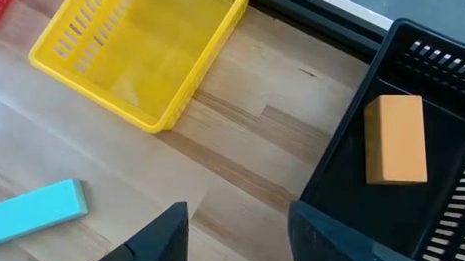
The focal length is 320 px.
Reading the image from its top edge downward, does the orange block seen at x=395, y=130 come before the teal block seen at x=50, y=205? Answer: Yes.
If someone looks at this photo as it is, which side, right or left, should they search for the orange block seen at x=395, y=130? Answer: Right.
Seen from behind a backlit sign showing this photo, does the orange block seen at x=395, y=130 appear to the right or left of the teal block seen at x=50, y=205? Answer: Left.
